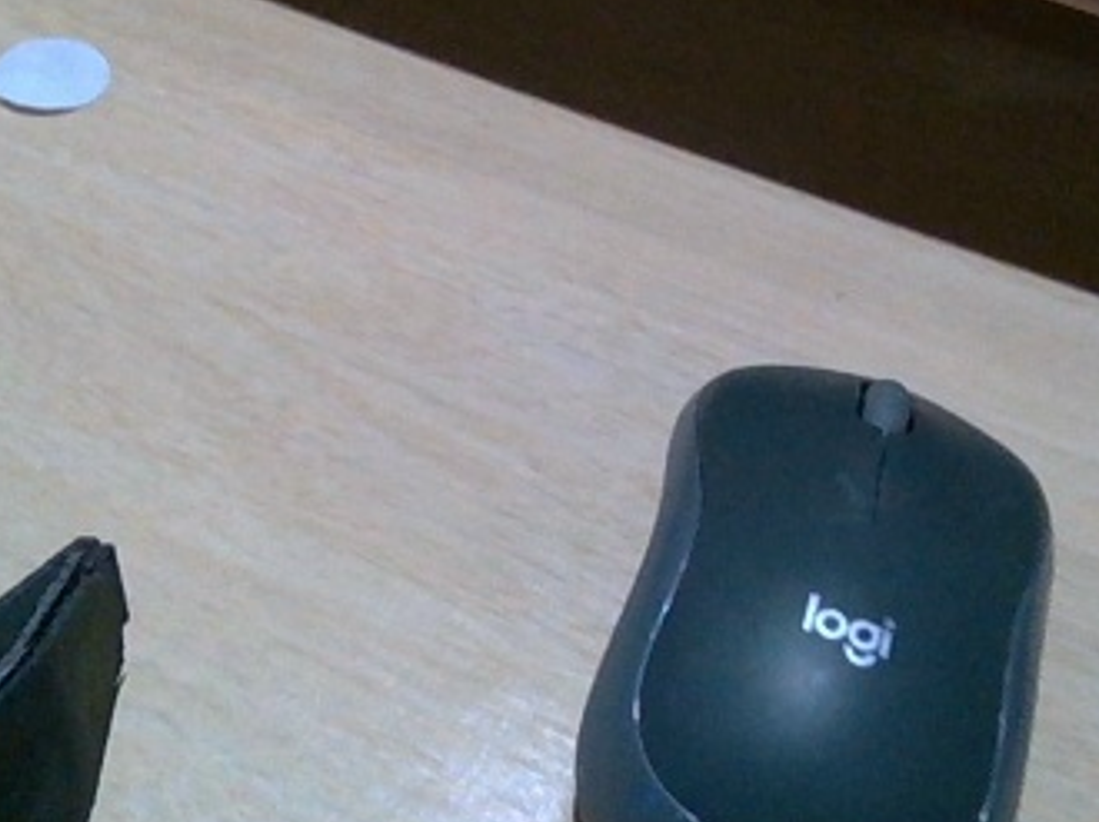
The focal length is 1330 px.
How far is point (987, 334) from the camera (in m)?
0.25
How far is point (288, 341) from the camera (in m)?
0.24
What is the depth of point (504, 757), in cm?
18.8
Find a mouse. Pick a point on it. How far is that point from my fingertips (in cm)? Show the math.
Where the fingertips would meet: pixel (648, 593), depth ≈ 10.0 cm
Mouse: pixel (804, 727), depth ≈ 15.9 cm
Forward = object depth - fingertip depth = 15.9 - 10.0 = 5.9 cm
Right of the fingertips ≈ 2.3 cm
Down from the fingertips ≈ 3.0 cm
Straight-line distance = sqrt(forward^2 + right^2 + down^2) = sqrt(5.9^2 + 2.3^2 + 3.0^2) = 7.0 cm
